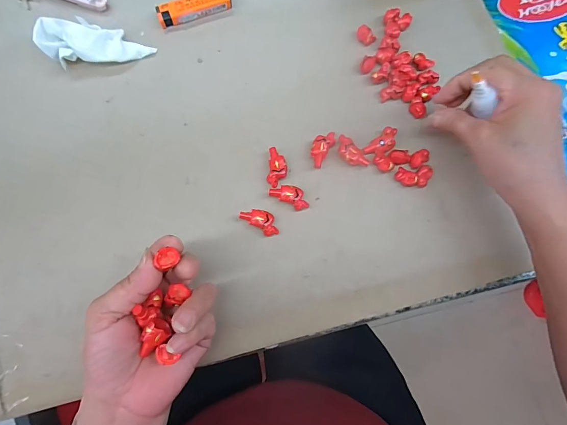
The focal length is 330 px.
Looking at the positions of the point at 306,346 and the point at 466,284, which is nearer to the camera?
the point at 466,284

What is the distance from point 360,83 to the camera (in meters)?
0.352

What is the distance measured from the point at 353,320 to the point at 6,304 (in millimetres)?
315

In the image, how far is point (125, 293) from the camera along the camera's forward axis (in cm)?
22.3

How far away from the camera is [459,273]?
0.328 m

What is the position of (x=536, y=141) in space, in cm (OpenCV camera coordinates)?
(18.5, -5.2, 25.2)

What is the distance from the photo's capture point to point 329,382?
44.7 cm

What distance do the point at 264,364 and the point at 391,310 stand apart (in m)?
0.210

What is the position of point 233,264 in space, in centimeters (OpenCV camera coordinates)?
(-4.6, 4.8, 30.5)

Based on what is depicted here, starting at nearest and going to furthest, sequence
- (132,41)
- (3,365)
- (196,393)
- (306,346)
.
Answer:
(3,365) < (132,41) < (196,393) < (306,346)

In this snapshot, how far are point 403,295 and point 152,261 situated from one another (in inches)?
8.95

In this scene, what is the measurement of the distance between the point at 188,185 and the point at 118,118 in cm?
9.8

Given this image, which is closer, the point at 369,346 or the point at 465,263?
the point at 465,263

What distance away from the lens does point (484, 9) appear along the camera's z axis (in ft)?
1.234

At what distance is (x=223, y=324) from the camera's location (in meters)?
0.298

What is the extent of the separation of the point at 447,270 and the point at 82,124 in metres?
0.376

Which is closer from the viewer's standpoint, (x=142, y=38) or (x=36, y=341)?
(x=36, y=341)

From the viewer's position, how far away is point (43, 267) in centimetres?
29.7

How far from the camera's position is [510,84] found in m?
0.258

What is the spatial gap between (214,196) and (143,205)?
6.7 centimetres

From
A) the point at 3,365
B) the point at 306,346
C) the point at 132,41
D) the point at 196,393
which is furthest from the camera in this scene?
the point at 306,346

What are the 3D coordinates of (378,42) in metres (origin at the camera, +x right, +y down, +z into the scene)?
(0.102, -0.181, 0.361)

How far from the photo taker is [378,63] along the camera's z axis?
35.1 cm
